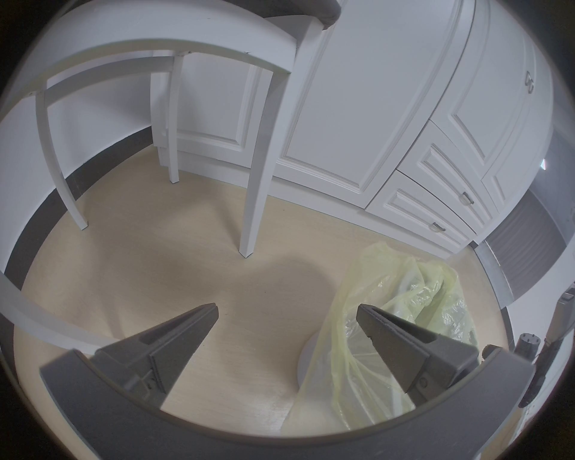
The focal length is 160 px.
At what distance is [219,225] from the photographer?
1.293 feet

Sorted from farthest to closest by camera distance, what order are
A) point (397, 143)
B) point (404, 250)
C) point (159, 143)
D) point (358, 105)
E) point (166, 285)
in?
1. point (404, 250)
2. point (159, 143)
3. point (397, 143)
4. point (358, 105)
5. point (166, 285)

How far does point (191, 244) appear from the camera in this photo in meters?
0.33

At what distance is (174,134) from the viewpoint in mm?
329

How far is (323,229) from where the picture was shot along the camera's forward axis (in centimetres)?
51.4

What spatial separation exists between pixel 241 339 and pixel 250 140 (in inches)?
18.86

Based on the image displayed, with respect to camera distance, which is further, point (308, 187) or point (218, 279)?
point (308, 187)

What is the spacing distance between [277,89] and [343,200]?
43.8cm

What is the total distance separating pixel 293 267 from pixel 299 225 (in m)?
0.15

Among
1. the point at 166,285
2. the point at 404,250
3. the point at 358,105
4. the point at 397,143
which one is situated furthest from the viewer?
the point at 404,250

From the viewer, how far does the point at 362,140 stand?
0.36 meters

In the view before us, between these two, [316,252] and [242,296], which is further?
[316,252]

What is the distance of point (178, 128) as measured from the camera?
14.19 inches

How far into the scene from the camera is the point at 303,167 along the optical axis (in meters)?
0.45

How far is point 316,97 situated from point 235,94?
0.20 m

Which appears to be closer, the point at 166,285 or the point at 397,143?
the point at 166,285

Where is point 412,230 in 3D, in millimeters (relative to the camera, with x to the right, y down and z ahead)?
(549, -3, 567)

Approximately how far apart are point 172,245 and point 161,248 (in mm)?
27

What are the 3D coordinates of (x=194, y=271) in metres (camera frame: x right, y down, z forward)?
(-0.197, 0.086, 0.296)

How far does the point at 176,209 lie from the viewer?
379mm

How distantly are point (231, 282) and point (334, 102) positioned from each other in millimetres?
482

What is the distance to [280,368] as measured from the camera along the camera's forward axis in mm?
227

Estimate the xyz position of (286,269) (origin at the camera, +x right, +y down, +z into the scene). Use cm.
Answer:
(-0.2, 9.2, 37.3)
